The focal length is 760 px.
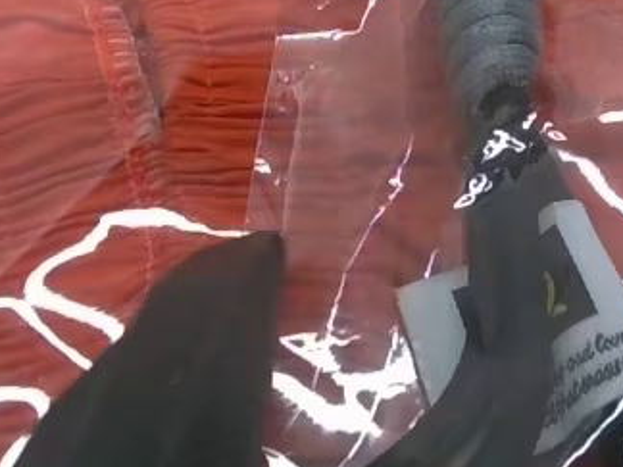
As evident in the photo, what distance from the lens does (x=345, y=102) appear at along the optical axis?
0.369 ft

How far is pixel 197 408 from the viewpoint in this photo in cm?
6.8

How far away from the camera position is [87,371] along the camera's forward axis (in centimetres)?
7.1

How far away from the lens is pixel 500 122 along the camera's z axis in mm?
94

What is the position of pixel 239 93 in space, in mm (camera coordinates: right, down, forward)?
(-11, -21, 118)

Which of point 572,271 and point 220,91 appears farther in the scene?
point 220,91

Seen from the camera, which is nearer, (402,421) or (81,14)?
(402,421)

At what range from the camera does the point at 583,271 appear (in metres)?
0.08

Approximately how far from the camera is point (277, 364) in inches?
3.85

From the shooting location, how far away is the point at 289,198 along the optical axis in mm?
110

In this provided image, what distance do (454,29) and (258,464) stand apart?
6.2 centimetres

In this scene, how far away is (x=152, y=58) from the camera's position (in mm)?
122

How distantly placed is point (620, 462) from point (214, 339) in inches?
1.66

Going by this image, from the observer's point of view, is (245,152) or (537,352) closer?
(537,352)

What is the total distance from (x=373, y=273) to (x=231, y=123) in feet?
0.11

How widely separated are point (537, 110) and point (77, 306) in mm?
66

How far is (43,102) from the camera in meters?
0.12

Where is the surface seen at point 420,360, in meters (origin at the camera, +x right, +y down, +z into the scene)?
(0.013, 0.015, 0.090)

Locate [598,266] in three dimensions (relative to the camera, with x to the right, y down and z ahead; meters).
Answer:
(0.032, 0.004, 0.082)

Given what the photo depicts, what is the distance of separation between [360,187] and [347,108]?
0.01m
